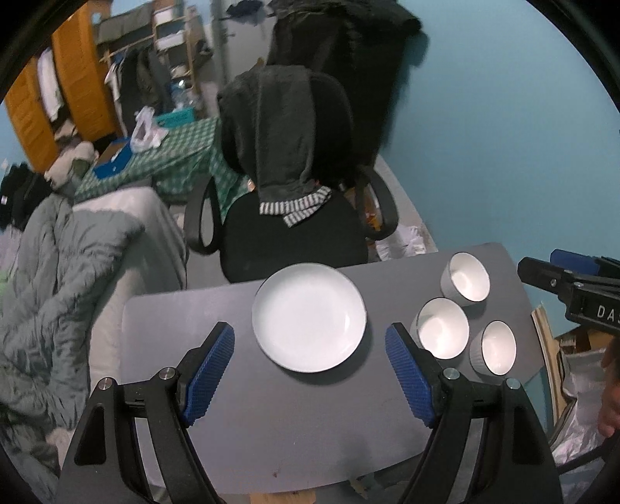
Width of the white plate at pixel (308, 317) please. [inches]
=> I'd say 7.0 in.
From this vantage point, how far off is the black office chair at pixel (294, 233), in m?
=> That's 0.776 m.
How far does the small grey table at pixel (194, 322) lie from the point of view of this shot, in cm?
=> 38.4 cm, roughly.
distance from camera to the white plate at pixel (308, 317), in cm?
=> 39.1 cm, roughly.
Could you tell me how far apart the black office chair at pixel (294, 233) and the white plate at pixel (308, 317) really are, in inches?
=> Around 16.9 in.
